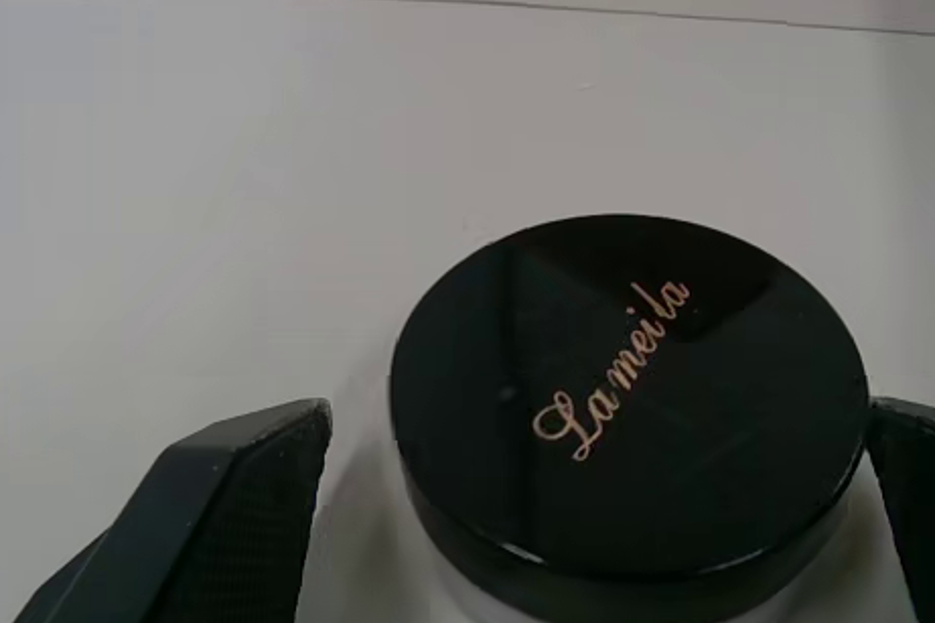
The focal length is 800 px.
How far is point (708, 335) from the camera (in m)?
0.089
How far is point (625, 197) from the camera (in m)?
0.152
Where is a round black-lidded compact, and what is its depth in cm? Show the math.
Position in the image: (633, 398)
Opposite edges: (400, 455), (867, 399)
Apparent span = √((867 - 400)² + (455 - 399)²) = 470 px
Actual span ≈ 4.9 cm
Distance = focal length × actual span / apparent span = 800 × 4.9 / 470 = 8.3 cm
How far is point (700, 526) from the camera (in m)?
0.074
